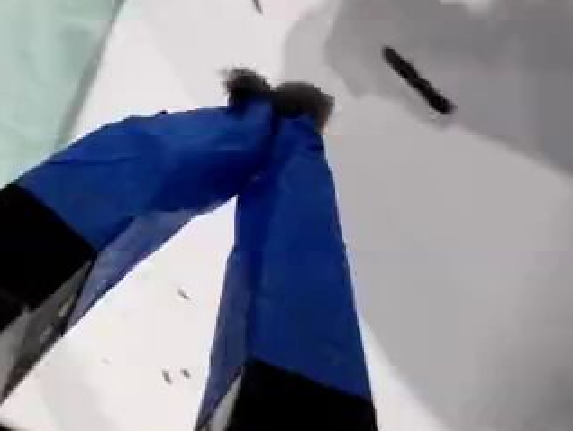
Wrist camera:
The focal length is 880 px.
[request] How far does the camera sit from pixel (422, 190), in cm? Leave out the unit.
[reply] 16.9
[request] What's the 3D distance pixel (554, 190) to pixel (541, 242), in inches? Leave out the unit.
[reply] 0.4
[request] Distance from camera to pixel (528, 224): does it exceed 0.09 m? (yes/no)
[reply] Yes.
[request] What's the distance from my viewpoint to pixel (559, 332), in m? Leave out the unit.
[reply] 0.156
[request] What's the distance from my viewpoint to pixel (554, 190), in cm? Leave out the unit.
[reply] 14.9
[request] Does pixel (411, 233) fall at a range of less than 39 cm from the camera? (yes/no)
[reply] Yes.
